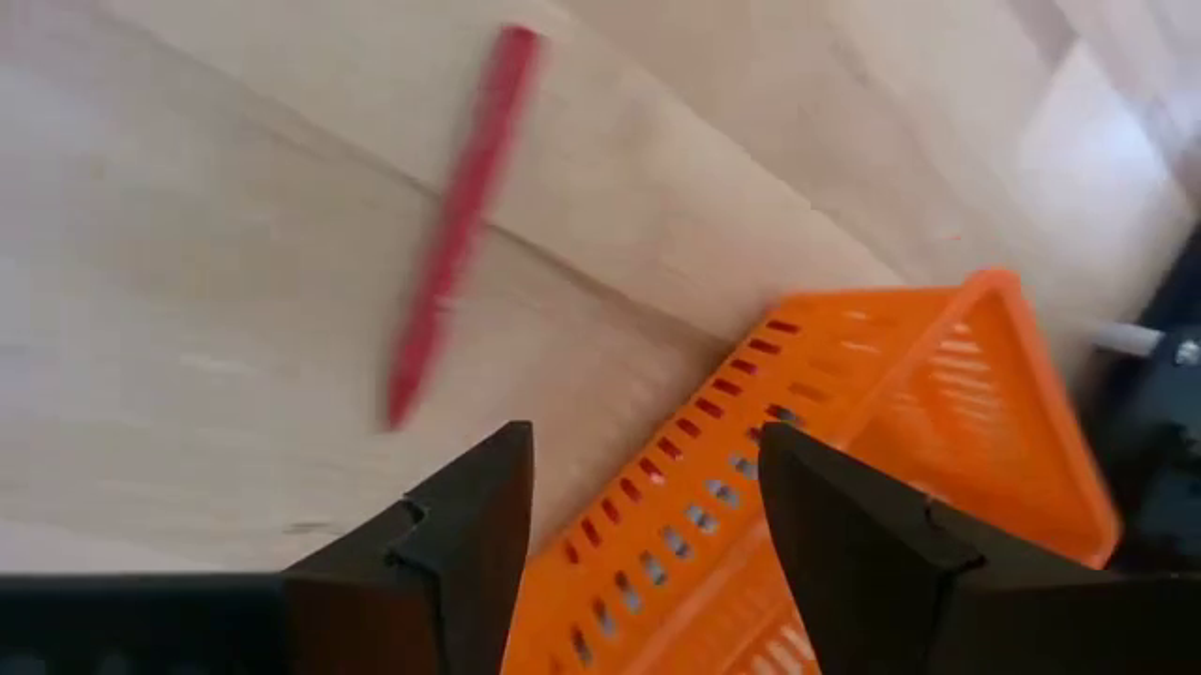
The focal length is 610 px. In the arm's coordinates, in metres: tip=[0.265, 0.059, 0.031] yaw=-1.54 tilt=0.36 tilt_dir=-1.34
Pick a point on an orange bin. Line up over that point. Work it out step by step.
Orange bin: at (907, 372)
Going straight down, the gripper lands at: (575, 368)
Gap right in the image ≈ 0.057 m
Gap up in the image ≈ 0.007 m
Image right, in the arm's axes = (cos(yaw), sin(yaw)) = (cos(-1.54), sin(-1.54)) = (0.031, -1.000)
Image up, in the arm's axes = (-sin(yaw), cos(yaw)) = (1.000, 0.031)
Move = gap right * image right + gap up * image up = 0.057 * (0.031, -1.000) + 0.007 * (1.000, 0.031) = (0.009, -0.057) m
New position = tip + move = (0.265, 0.059) + (0.009, -0.057) = (0.274, 0.002) m
Distance to move = sqrt(0.009^2 + (-0.057)^2) = 0.058 m
Lined up to begin with (within 0.02 m)? 0.058 >= 0.02, so no
